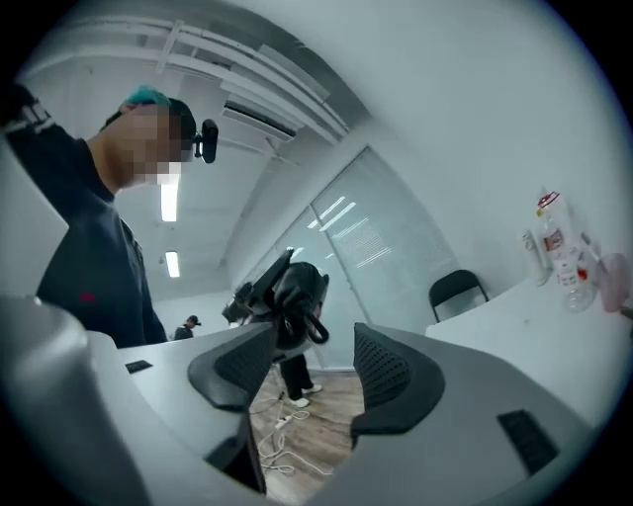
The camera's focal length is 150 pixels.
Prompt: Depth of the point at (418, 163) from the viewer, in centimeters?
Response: 116.9 cm

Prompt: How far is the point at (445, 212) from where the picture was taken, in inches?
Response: 42.0 in

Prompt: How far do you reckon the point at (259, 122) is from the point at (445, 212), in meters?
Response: 2.049 m

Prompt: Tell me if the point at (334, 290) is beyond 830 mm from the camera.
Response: yep

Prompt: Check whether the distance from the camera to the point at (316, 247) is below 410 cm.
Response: yep

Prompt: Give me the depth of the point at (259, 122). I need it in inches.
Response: 49.1 in

